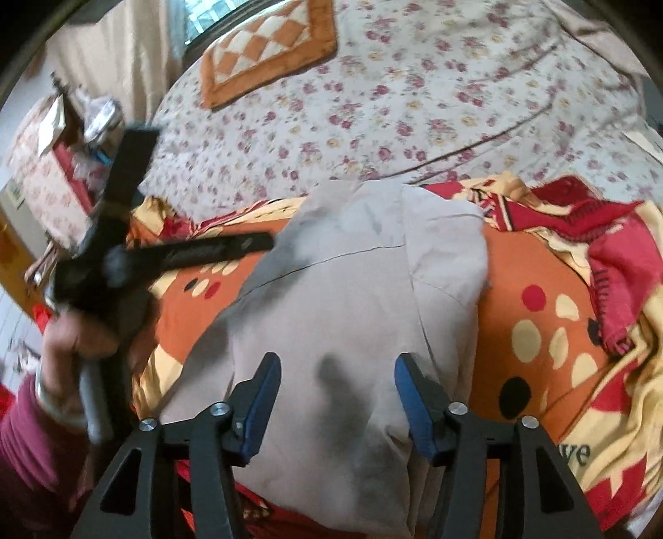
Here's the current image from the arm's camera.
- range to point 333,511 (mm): 97
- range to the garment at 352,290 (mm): 164
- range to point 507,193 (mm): 293
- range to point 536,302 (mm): 181
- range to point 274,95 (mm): 437
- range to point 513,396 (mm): 142
